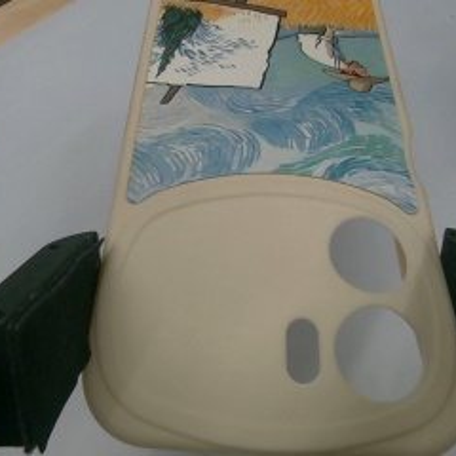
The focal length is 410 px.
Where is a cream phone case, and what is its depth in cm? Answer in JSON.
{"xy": [266, 152], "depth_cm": 9.3}
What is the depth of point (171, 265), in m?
0.083
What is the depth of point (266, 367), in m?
0.076
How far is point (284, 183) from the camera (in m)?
0.088
